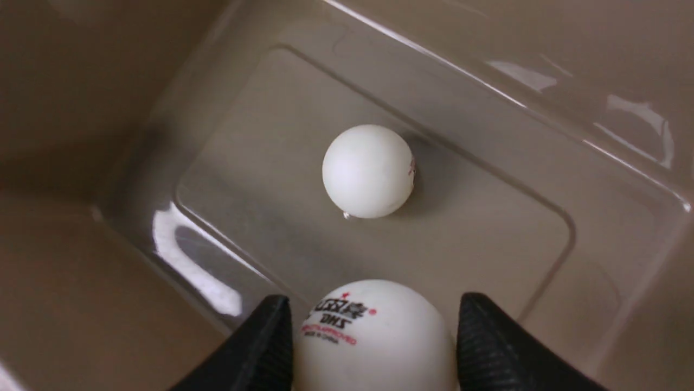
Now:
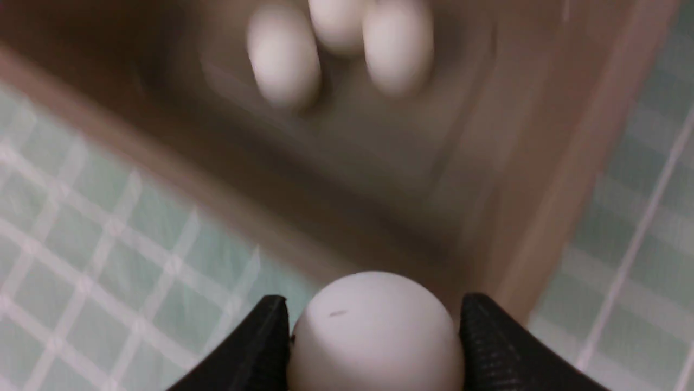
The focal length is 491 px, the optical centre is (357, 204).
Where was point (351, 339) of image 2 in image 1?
moved
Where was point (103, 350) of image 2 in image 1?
out of view
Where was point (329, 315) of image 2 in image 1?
moved
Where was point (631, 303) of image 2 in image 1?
out of view
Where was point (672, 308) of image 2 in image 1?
out of view
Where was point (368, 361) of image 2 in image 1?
moved
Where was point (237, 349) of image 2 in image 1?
on the gripper
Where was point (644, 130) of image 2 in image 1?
out of view
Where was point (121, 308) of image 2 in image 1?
out of view
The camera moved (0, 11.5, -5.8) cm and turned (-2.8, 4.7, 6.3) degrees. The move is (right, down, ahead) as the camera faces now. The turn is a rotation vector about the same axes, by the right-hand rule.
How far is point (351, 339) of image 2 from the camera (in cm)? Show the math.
Same point in image 1: it moved, so can't triangulate
Depth by eye ≈ 9.6 cm
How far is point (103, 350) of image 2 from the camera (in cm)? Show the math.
Same point in image 1: out of view, so can't triangulate
Depth by eye ≈ 30.5 cm
